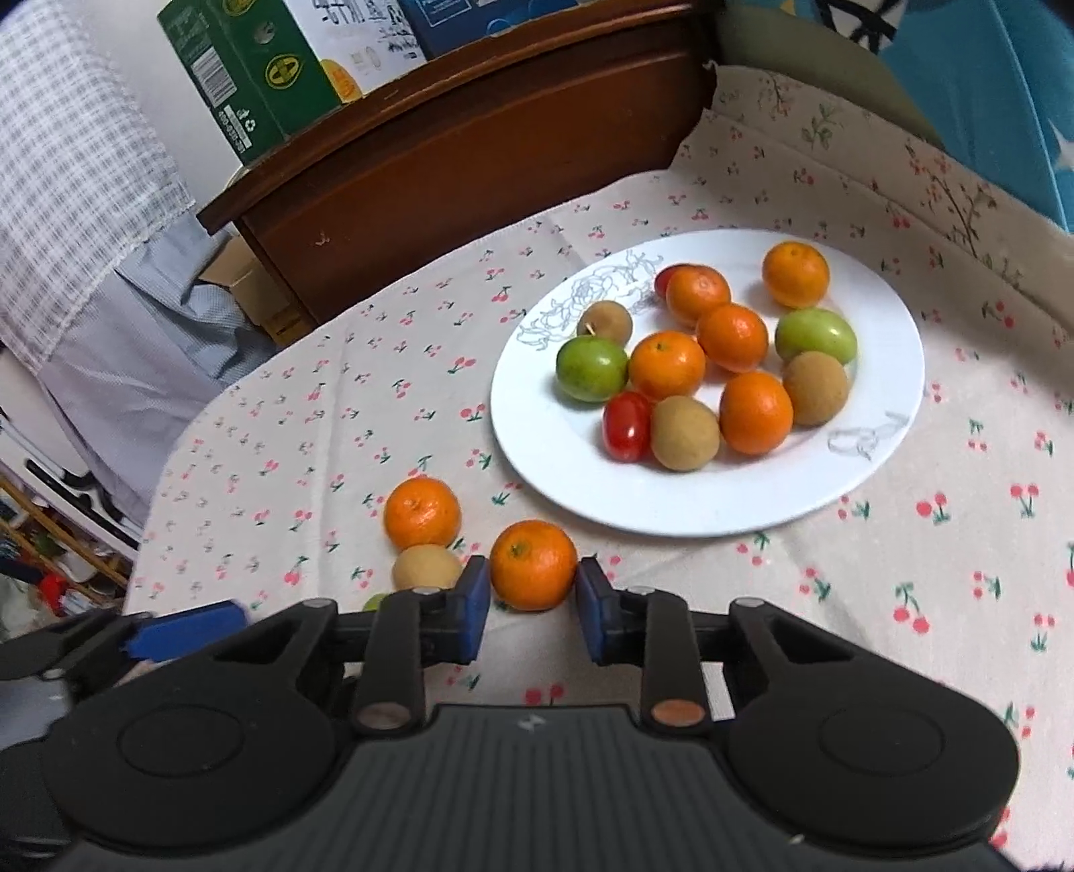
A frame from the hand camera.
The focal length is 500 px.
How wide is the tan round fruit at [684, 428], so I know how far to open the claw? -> 1 inch
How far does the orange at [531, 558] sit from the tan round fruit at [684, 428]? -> 3 inches
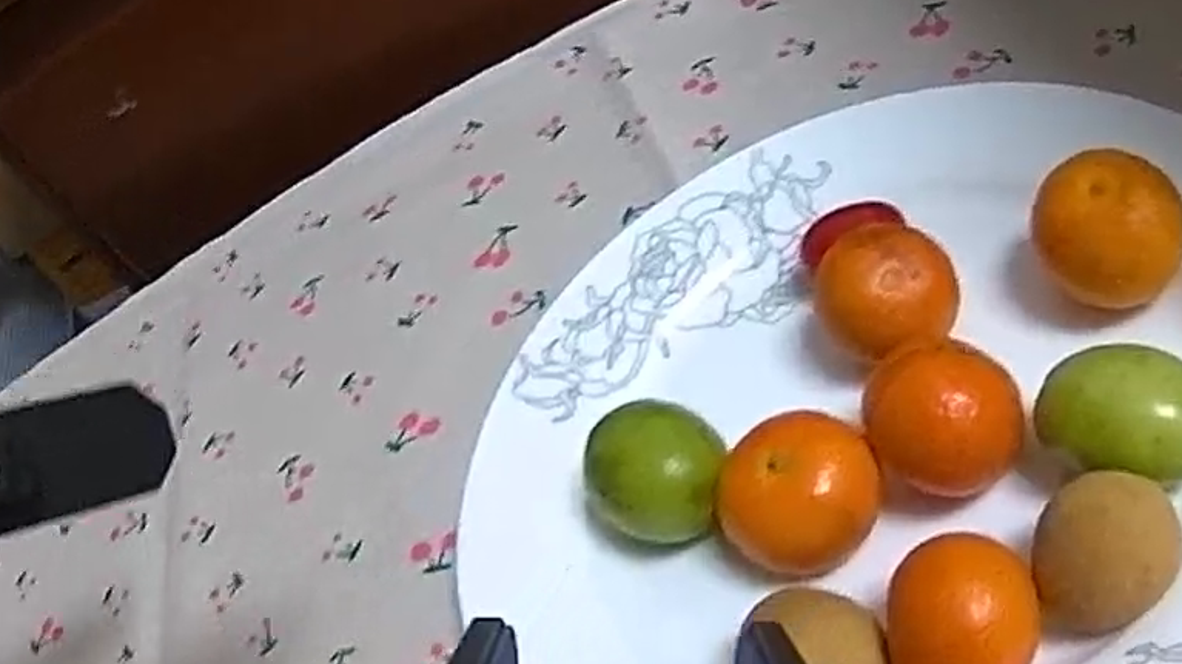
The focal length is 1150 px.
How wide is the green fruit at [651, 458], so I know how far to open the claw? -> 1 inch
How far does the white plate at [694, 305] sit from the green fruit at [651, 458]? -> 3 inches
